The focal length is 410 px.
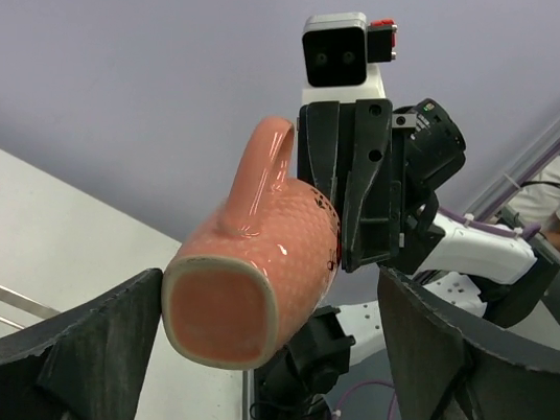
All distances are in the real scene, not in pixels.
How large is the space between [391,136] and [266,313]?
0.159 metres

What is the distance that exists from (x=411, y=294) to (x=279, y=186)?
0.081m

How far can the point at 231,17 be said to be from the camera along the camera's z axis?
60.8cm

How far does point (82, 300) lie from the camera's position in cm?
49.8

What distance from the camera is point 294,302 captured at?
0.146 m

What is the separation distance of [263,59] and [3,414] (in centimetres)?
63.1

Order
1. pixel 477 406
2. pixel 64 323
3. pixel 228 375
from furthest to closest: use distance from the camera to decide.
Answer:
pixel 228 375, pixel 64 323, pixel 477 406

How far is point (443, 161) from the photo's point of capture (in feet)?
1.065

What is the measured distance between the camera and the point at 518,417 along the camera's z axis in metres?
0.059

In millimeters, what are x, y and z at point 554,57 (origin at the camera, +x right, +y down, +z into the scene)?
(450, -249, 661)

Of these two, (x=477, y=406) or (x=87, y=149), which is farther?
(x=87, y=149)

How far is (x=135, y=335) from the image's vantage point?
0.121 m

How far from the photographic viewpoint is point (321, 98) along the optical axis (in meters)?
0.286

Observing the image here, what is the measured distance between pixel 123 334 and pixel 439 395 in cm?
8.3

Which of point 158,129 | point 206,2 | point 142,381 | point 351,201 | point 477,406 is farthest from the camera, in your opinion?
point 158,129

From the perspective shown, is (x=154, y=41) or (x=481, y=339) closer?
(x=481, y=339)

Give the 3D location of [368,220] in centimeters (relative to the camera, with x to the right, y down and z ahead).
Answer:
(5.4, 0.7, 25.0)

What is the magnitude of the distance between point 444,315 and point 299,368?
0.424 m

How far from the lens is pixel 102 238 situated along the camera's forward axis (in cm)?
60.6

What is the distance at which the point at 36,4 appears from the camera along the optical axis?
58.4 cm

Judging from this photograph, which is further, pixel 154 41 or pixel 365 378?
pixel 365 378

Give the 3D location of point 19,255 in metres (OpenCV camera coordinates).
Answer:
(-0.315, 0.055, 0.493)
